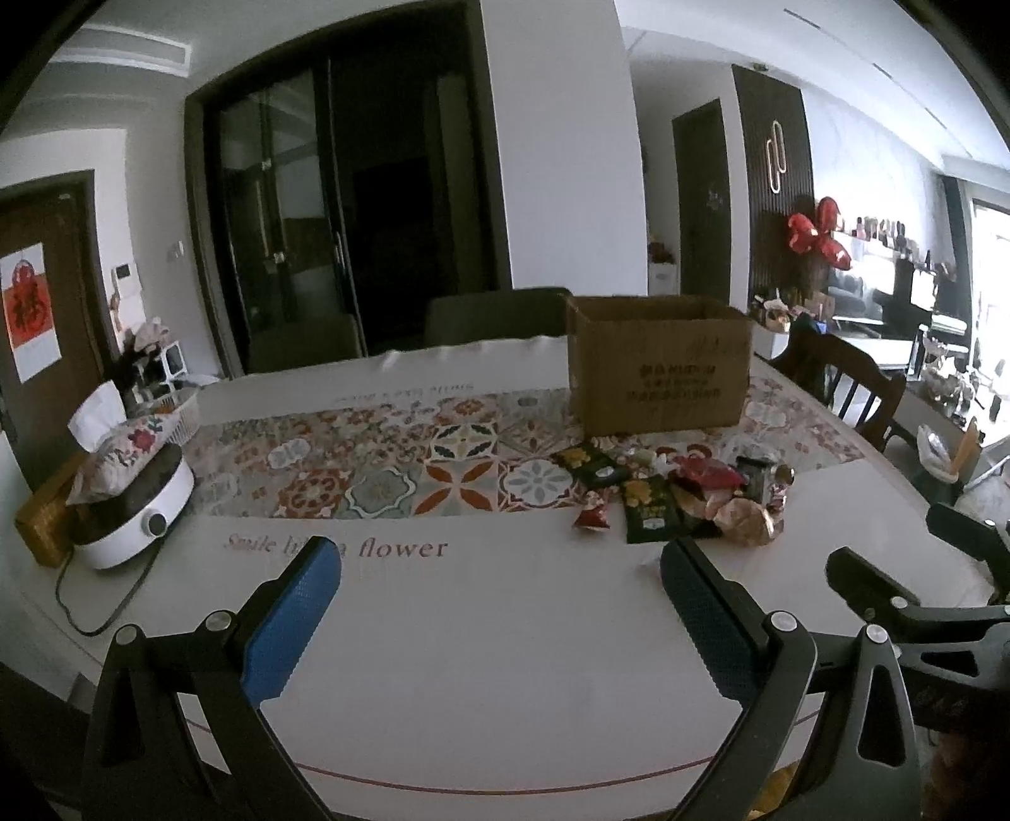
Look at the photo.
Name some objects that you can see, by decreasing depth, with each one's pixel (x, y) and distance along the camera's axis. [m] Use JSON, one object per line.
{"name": "dark wooden chair", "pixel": [335, 338], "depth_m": 0.926}
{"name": "dark wooden chair", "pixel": [522, 313], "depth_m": 0.910}
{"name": "white plastic basket", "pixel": [184, 401], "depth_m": 0.624}
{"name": "cardboard box", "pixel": [637, 365], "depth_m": 0.436}
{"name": "green snack packet", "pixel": [587, 463], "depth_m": 0.419}
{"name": "red snack packet", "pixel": [704, 473], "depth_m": 0.365}
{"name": "red snack packet", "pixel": [593, 516], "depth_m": 0.342}
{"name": "green snack packet", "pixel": [653, 515], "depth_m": 0.341}

